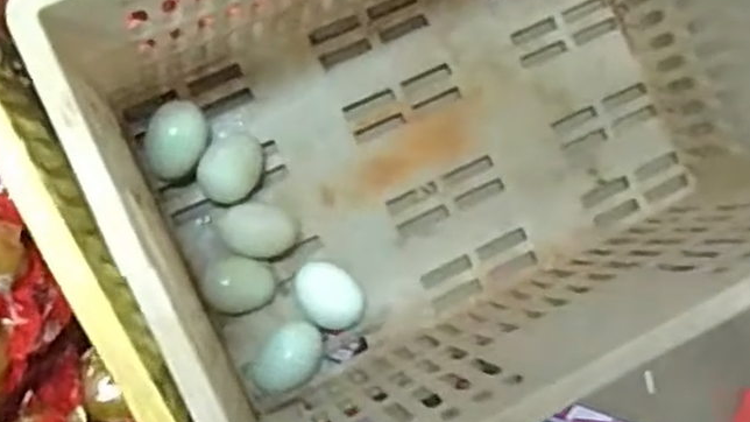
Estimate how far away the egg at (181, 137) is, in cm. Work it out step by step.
Edge pixels: (175, 99), (175, 184)
Actual span ≈ 6.5 cm
Span in pixels = 184 - 99 = 85 px
Focal length ≈ 780 px
Depth = focal length · actual span / span in pixels = 780 · 6.5 / 85 = 59.6 cm
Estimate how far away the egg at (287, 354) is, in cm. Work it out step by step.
Edge pixels: (287, 322), (287, 393)
Actual span ≈ 5.5 cm
Span in pixels = 393 - 322 = 71 px
Depth = focal length · actual span / span in pixels = 780 · 5.5 / 71 = 60.4 cm
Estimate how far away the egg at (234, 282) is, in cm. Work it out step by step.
Edge pixels: (201, 286), (277, 286)
Actual span ≈ 5.8 cm
Span in pixels = 277 - 201 = 76 px
Depth = focal length · actual span / span in pixels = 780 · 5.8 / 76 = 59.5 cm
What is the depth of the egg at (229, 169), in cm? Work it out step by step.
Edge pixels: (230, 131), (230, 206)
Actual span ≈ 5.8 cm
Span in pixels = 206 - 131 = 75 px
Depth = focal length · actual span / span in pixels = 780 · 5.8 / 75 = 60.3 cm
